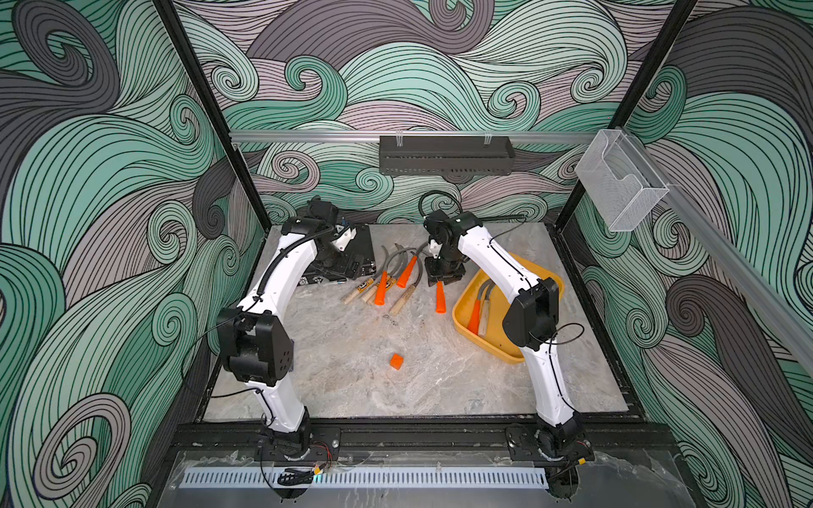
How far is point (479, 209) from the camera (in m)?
1.226
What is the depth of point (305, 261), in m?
0.582
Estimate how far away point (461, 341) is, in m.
0.925
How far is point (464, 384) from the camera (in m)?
0.847
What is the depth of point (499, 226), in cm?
125.4
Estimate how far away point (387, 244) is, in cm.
117.6
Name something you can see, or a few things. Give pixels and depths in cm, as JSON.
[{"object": "small orange block", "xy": [396, 361], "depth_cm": 86.4}]
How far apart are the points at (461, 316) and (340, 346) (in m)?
0.384
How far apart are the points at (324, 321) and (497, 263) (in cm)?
58.9
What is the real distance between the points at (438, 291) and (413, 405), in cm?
36.4
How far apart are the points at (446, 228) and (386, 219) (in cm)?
60.0
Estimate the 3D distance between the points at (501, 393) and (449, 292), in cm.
33.7
